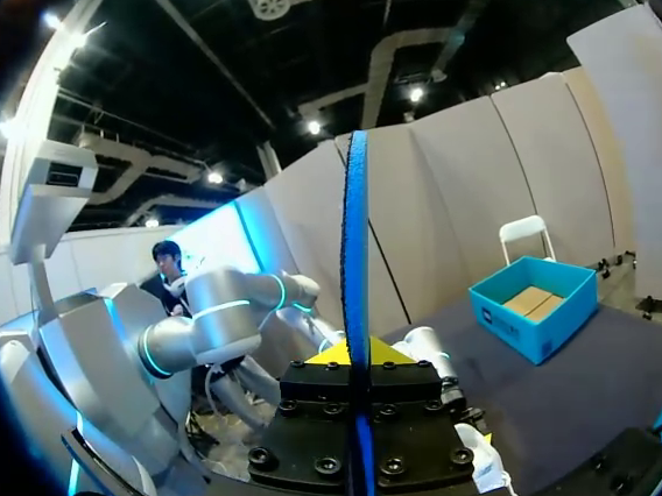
Is the spot at 403,193 nearer to the camera than the spot at 208,341, or the other way round?
Answer:
the spot at 208,341
Is the spot at 444,375 nearer to the camera than the spot at 424,241, or the other way round?
Answer:
the spot at 444,375
Is the spot at 446,207 nearer to the camera than the spot at 406,65, or the other way round?
Answer:
the spot at 446,207
How much distance lies between the spot at 403,193 and the spot at 446,207, point to point?
Answer:
1.5 ft
Estimate the distance that separates the spot at 208,341 and the spot at 406,65.
Answer:
17.2 ft
What's the camera's distance to the spot at 511,249?
Answer:
5.6 ft
I need the actual distance from the spot at 511,249 to the spot at 424,241, not the on-screen one.
Answer:
2.7 ft
